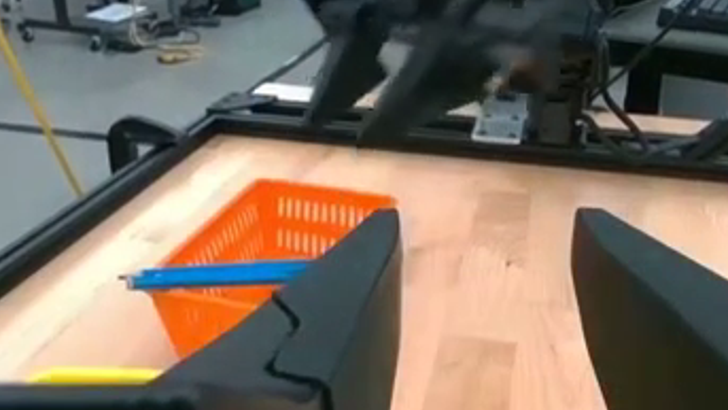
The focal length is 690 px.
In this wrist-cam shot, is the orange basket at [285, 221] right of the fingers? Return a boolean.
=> False
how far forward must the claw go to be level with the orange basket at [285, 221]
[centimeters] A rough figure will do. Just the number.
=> 36
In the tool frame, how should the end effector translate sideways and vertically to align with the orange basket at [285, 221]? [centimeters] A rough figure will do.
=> left 12, then down 19
